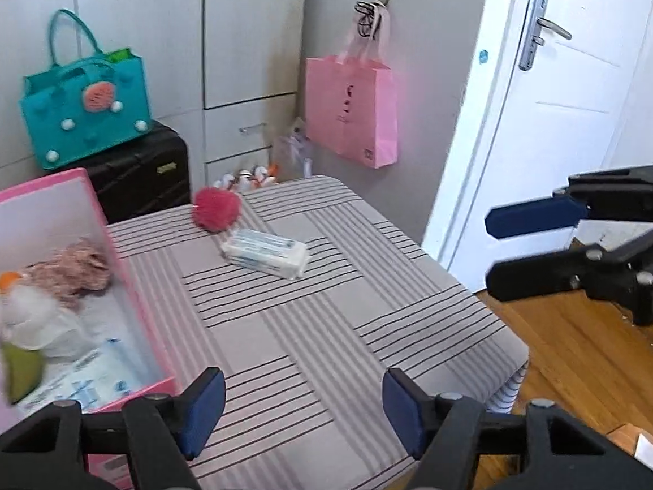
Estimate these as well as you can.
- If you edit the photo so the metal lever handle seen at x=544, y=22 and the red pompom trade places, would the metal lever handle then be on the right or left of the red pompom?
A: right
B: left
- B
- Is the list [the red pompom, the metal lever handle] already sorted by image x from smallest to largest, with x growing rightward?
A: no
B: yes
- B
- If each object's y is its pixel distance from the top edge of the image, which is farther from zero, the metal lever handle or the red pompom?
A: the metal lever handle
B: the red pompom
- B
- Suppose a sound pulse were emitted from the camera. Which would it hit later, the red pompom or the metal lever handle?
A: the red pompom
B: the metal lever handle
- B
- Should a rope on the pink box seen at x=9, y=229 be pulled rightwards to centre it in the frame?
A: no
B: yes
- B
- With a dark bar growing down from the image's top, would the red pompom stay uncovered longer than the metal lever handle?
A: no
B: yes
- B
